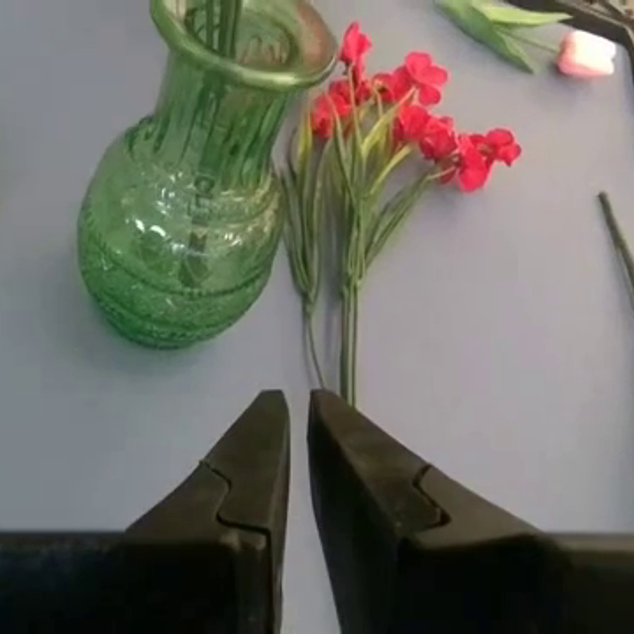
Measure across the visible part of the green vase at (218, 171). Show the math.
True size ≈ 5.7 cm
Endpoints: (114, 140), (280, 190)
Size in pixels = √((280 - 114)² + (190 - 140)²) = 173 px
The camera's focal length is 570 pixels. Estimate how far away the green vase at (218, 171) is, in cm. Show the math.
Depth = focal length · true size / size in pixels = 570 · 5.7 / 173 = 18.8 cm
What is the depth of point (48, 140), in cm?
28.3
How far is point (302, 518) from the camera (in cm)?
22.2
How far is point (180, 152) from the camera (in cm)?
16.4
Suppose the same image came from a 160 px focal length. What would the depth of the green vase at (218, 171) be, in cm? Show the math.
Depth = focal length · true size / size in pixels = 160 · 5.7 / 173 = 5.3 cm
